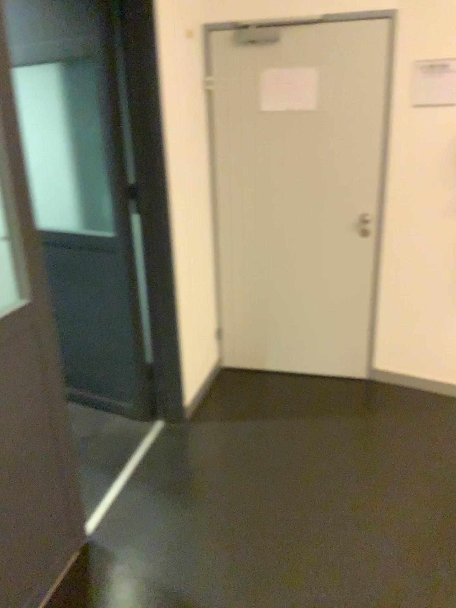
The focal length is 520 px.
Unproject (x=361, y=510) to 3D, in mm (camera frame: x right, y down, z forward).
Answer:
(556, 885, 2141)

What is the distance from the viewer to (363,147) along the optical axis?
9.09 feet

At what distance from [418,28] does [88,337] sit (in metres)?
2.27

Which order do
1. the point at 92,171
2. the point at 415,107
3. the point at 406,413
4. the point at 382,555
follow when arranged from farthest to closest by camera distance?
the point at 406,413 → the point at 415,107 → the point at 92,171 → the point at 382,555

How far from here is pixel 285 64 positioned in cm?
272

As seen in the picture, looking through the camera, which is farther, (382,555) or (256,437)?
(256,437)

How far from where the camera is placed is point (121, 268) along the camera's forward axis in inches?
99.6

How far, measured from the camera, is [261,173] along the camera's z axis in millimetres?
2938

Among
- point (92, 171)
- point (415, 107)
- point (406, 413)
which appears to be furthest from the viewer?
point (406, 413)

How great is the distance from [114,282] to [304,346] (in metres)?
1.30

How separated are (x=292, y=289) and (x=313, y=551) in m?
1.55

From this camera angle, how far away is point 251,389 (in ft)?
10.3

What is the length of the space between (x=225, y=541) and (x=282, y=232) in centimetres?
170

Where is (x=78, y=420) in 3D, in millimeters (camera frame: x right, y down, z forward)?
(-823, 682, 2859)

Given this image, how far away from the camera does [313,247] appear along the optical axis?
3.02 metres

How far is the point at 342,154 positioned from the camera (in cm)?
281

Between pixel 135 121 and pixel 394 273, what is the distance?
1625 millimetres

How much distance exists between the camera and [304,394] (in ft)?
10.0

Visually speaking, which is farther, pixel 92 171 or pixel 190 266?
pixel 190 266

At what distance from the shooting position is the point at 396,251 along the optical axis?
2875 millimetres

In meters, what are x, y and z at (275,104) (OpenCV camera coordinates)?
(0.26, -1.04, 2.79)

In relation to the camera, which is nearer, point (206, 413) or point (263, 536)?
point (263, 536)

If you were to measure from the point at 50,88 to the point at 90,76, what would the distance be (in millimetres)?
325
